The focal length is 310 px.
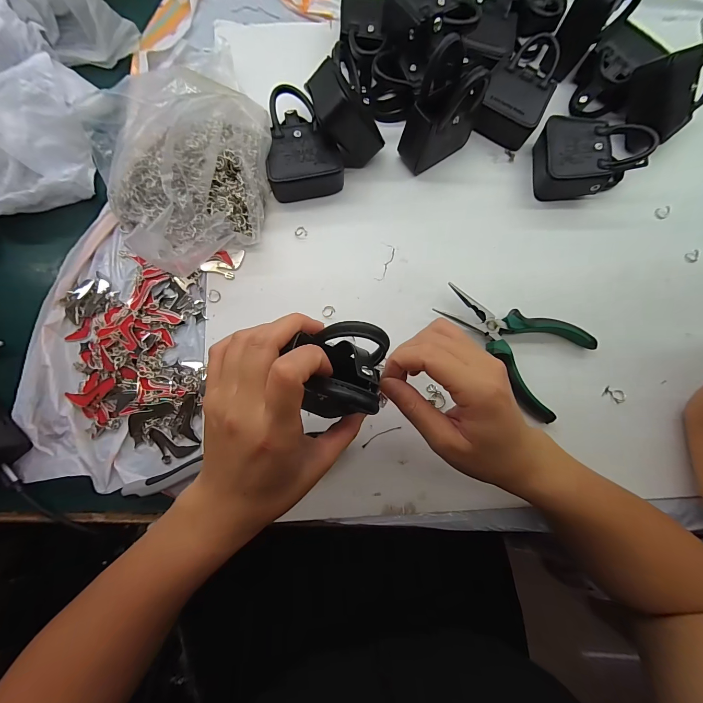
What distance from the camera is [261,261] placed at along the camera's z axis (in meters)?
0.326

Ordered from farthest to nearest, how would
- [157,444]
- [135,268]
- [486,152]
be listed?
[486,152] → [135,268] → [157,444]

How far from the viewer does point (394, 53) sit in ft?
1.089

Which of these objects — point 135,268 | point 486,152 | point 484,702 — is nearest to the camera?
point 135,268

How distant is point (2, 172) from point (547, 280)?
56.8cm

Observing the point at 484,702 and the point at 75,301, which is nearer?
the point at 75,301

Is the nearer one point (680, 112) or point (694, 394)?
point (694, 394)

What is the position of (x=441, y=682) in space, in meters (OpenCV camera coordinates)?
(0.168, 0.617, 0.576)

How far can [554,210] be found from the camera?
13.85 inches

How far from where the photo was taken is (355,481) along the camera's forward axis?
292mm

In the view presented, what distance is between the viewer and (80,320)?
30.8 centimetres

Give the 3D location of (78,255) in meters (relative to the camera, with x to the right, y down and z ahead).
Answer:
(-0.281, -0.099, 0.318)

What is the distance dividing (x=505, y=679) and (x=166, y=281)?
826 mm

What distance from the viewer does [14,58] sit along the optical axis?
0.991 feet

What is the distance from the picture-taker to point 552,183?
0.328 meters

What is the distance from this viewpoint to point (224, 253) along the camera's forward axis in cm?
32.4

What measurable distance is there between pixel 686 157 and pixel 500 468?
1.476ft

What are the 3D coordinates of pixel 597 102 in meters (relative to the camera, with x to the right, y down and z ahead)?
(0.290, -0.293, 0.365)

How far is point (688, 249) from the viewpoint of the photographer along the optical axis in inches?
13.36

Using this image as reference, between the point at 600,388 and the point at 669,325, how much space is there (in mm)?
104

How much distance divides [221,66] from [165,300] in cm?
26.4

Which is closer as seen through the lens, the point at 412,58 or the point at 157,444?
the point at 157,444

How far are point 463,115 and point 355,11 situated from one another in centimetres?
18.1
